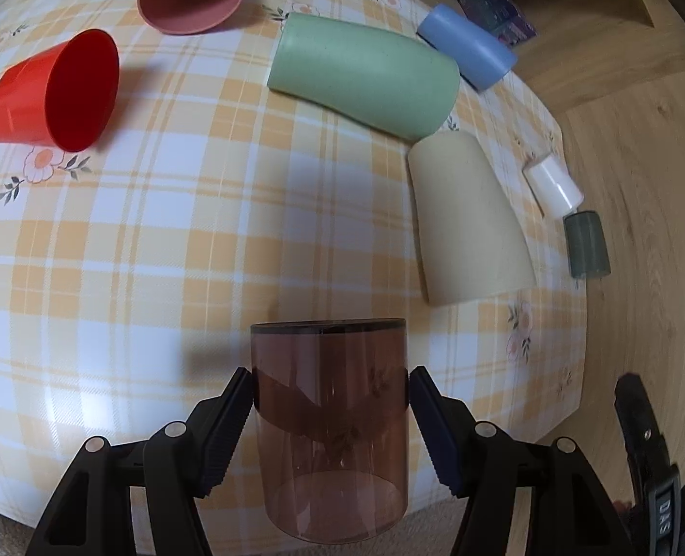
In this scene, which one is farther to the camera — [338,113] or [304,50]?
[338,113]

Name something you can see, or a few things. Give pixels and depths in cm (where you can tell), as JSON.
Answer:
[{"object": "beige cup", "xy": [466, 224], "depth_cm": 15.3}, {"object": "clear brown cup", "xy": [331, 427]}]

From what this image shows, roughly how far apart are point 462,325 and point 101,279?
23.6 centimetres

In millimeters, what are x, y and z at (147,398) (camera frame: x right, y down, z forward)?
(-94, 57, 113)

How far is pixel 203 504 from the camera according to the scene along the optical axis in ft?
0.375

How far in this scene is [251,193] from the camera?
15.0cm

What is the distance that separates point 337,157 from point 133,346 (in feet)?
0.519

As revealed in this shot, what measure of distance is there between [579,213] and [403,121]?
13.88 inches

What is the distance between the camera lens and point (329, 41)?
0.403 ft

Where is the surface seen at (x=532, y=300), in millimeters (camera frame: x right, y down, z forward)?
(209, 22, 278)

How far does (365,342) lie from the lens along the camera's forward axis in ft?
0.302

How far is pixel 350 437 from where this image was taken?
0.086m

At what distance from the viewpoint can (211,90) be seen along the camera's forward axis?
0.468ft

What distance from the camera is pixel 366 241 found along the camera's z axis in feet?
0.592

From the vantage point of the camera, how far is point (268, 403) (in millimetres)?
94

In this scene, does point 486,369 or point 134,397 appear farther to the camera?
point 486,369

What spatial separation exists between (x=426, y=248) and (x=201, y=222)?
12.9 cm

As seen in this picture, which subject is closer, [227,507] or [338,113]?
[227,507]
